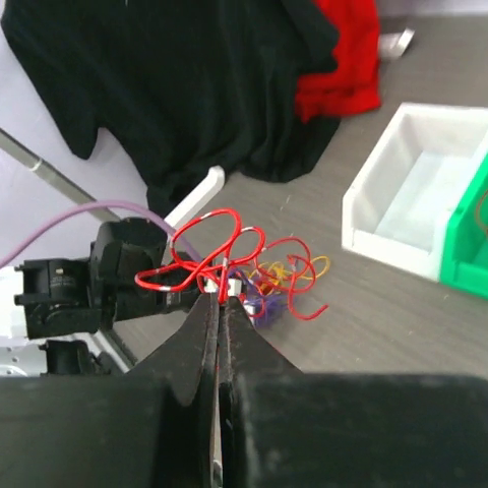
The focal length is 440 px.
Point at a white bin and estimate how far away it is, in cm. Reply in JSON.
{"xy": [433, 144], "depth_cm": 54.1}
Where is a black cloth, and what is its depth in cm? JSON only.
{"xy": [173, 71], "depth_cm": 64.8}
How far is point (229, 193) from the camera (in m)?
0.75
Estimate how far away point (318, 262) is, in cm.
57.7
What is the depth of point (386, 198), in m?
0.55
